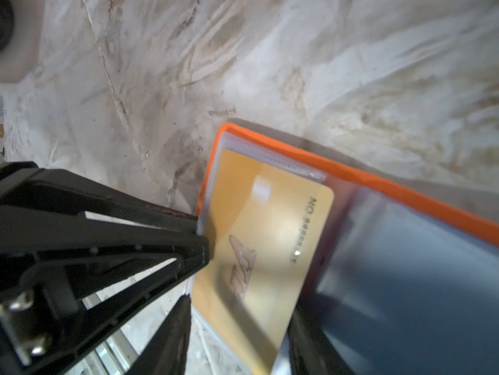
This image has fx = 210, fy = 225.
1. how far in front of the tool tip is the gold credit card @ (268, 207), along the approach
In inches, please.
0.4
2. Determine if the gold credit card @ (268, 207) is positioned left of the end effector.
No
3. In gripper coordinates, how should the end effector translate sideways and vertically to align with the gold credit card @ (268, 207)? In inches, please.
right 0.5, then up 1.6
